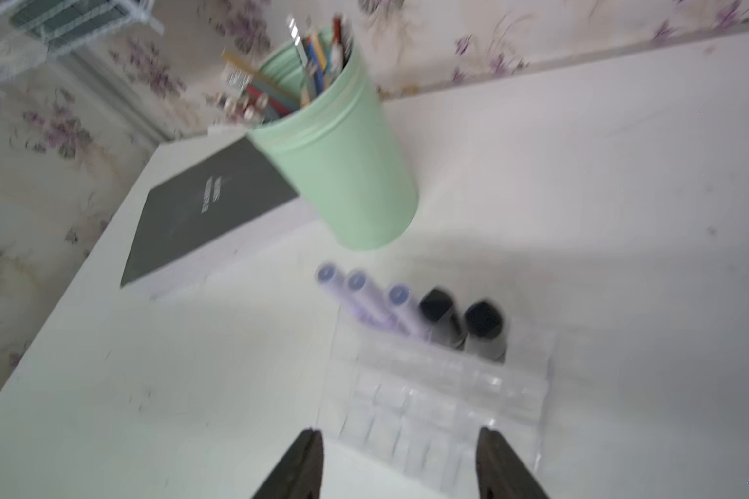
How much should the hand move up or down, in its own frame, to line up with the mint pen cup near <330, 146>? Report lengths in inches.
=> up 2.0 inches
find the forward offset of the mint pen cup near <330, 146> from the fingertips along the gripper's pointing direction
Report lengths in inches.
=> approx. 7.4 inches
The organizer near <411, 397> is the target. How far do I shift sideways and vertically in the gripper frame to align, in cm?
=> right 1.3 centimeters, down 11.9 centimeters
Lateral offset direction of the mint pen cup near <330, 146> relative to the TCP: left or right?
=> left
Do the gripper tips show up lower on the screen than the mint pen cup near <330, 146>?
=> yes
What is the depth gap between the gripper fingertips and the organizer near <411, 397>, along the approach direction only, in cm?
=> approx. 12.6 centimeters
